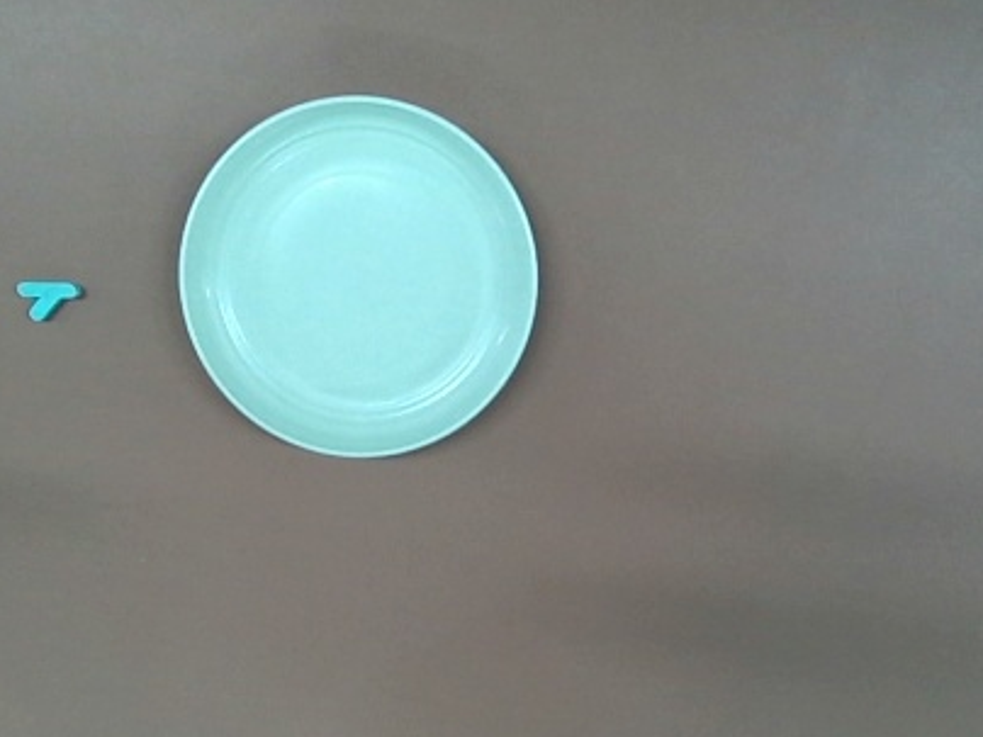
Operator: How broad is the green plate? (in inches) A rough figure will do.
Robot: 8 inches
